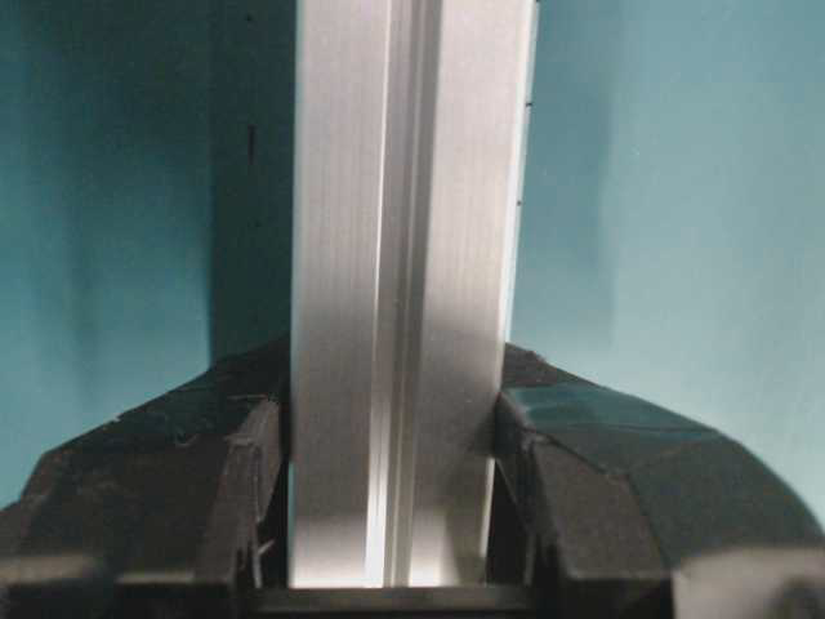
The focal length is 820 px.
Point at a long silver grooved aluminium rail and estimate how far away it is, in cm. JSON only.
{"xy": [414, 84], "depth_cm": 10.5}
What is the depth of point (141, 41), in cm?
13.8
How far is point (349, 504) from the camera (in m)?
0.113
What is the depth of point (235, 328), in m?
0.157
